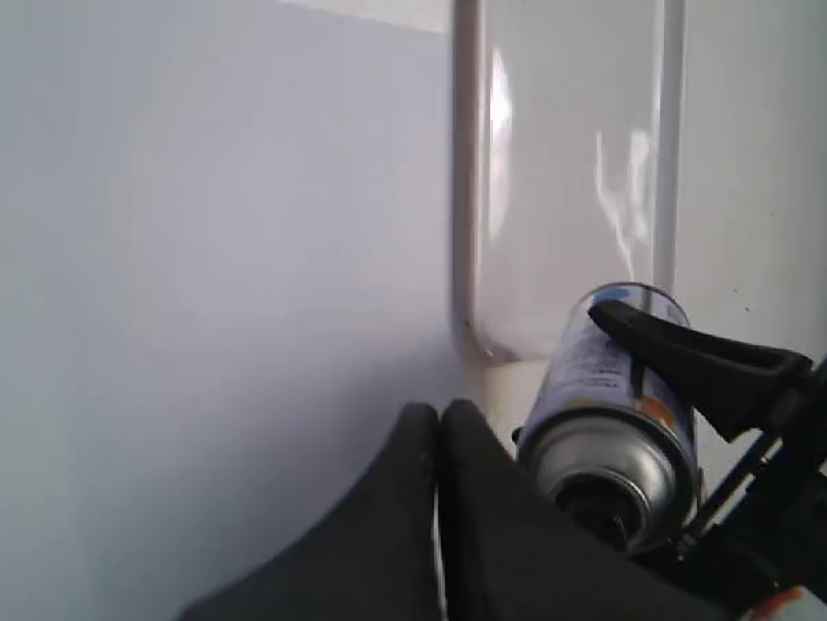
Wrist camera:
How much further along its pointing direction must the tool tip go to reach the level of the spray can? Use a full sentence.
The along-axis distance from the fingertips to the spray can works out to 0.085 m.

Depth to the paper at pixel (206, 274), please. Use a full sentence.
Seen from the camera, the paper lies at a depth of 0.261 m.

Relative to the gripper, how far over to the left or right is the spray can? Use a full sentence.
The lateral offset of the spray can from the gripper fingertips is 0.054 m right.

Determine whether the gripper is lined up with the paper to a tolerance of 0.05 m. Return a boolean.
false

